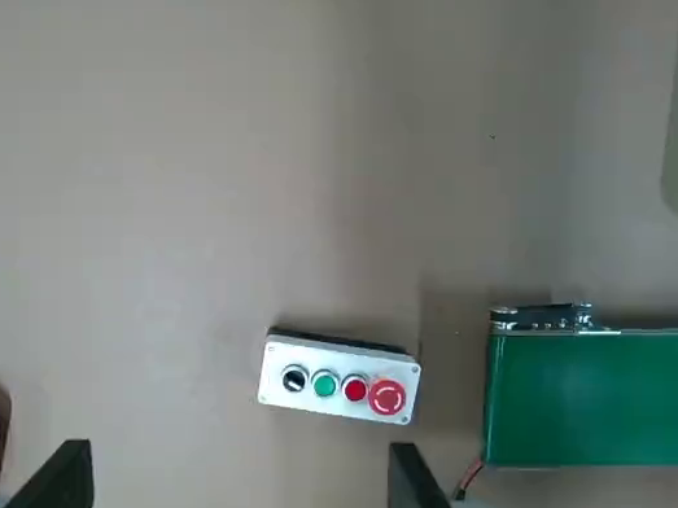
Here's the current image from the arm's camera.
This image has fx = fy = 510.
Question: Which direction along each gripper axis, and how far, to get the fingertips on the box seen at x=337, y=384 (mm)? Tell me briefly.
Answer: It's 74mm right, 101mm down and 374mm forward.

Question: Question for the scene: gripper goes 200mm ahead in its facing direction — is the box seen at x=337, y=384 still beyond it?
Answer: yes

